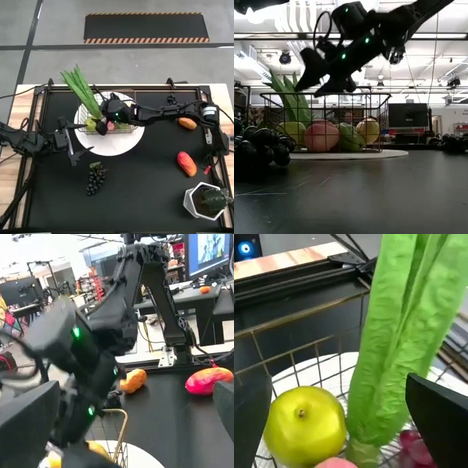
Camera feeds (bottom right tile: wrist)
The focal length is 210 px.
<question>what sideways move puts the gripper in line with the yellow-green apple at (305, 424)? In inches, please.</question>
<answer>Taken left-right from the claw, the yellow-green apple at (305, 424) is located 1.0 inches to the left.</answer>
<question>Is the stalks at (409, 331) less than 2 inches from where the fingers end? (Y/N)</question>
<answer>N</answer>
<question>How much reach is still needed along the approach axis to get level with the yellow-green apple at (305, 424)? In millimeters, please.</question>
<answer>Depth-wise, along the approach, the yellow-green apple at (305, 424) lies in front of the fingers by 41 millimeters.</answer>
